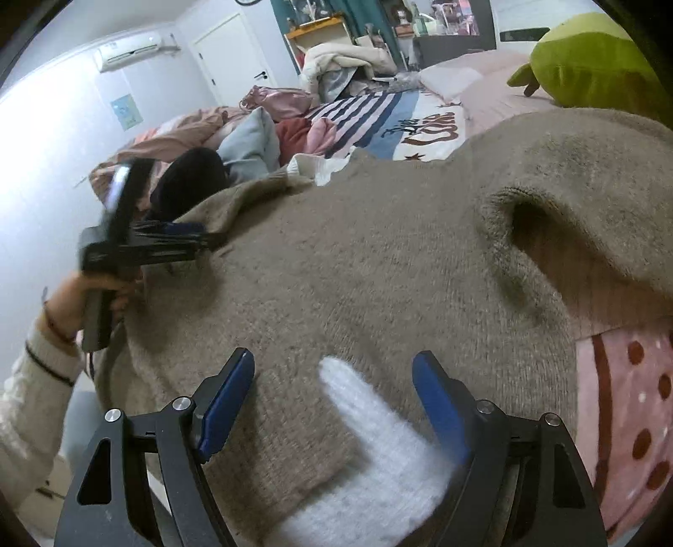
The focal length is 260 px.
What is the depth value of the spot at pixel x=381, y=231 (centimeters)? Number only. 22.3
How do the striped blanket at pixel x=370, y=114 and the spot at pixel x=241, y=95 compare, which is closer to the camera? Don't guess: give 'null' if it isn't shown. striped blanket at pixel x=370, y=114
